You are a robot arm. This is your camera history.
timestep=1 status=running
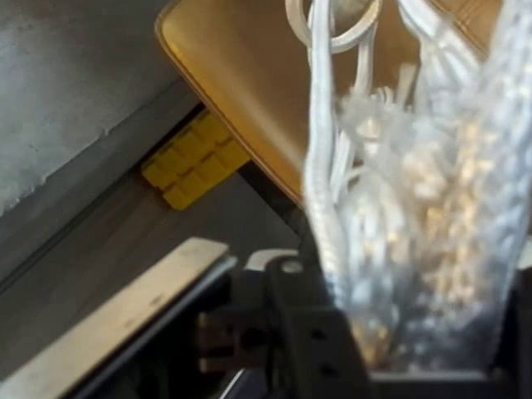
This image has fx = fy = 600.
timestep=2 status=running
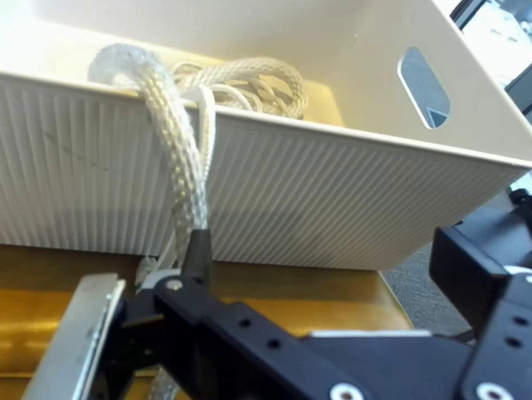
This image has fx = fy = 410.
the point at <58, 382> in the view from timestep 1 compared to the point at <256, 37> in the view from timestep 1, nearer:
The point at <58, 382> in the view from timestep 1.
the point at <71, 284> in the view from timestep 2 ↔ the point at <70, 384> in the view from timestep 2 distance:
22 centimetres.
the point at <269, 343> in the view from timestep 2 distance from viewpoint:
9 centimetres.
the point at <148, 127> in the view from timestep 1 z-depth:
71 centimetres.
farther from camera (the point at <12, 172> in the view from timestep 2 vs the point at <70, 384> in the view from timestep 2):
The point at <12, 172> in the view from timestep 2.
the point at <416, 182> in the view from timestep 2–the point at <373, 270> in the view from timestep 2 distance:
13 centimetres.
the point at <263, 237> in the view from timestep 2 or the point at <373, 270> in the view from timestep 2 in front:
The point at <263, 237> in the view from timestep 2.
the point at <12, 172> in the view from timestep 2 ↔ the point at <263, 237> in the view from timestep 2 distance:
16 centimetres.
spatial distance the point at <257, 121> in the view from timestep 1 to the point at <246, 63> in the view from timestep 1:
5 centimetres.
